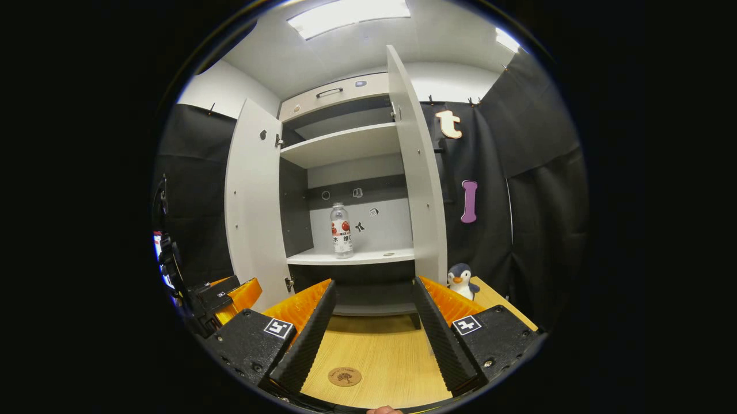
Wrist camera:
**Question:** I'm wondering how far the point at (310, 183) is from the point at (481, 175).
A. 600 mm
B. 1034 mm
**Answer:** B.

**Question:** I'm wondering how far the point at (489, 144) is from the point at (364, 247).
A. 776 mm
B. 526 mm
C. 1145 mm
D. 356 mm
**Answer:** C.

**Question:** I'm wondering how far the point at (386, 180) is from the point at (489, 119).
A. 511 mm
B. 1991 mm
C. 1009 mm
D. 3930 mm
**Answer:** C.

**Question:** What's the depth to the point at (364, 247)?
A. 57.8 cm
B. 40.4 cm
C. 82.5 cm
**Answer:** C.

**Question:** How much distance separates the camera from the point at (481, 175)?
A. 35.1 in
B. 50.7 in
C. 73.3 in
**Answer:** A.

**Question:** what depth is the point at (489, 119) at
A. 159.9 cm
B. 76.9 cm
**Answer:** B.

